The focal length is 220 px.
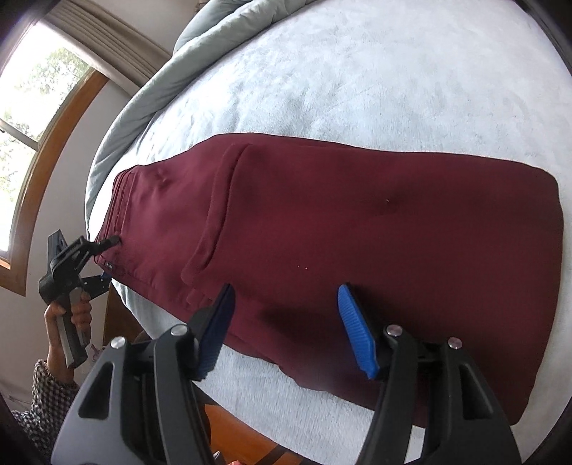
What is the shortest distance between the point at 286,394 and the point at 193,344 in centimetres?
11.8

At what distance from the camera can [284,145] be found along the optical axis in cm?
18.4

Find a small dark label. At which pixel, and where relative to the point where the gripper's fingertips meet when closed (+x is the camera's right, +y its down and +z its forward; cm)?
(109, 265), offset (-27.5, 1.2, 12.6)

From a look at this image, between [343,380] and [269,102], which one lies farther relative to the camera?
[269,102]

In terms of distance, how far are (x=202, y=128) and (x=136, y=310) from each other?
33.1cm

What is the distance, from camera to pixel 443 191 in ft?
0.386

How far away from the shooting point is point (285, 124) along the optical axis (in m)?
0.249

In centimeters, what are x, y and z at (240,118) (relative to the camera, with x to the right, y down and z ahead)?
(-7.3, -17.9, 30.2)

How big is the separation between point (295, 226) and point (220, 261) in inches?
2.62

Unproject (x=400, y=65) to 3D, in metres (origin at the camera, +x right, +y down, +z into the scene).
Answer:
(0.153, -0.227, 0.199)

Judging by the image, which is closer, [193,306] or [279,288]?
[279,288]

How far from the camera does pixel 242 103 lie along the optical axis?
322 mm

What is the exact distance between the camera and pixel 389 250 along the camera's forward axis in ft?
0.406

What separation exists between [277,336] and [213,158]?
0.201 m

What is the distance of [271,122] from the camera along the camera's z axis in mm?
263

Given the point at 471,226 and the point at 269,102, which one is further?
the point at 269,102

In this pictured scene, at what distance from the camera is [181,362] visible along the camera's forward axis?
0.058m

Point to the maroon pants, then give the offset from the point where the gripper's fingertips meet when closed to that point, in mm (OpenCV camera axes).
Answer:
(358, 233), offset (44, -37, 7)

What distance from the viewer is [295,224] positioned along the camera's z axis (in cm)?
15.5
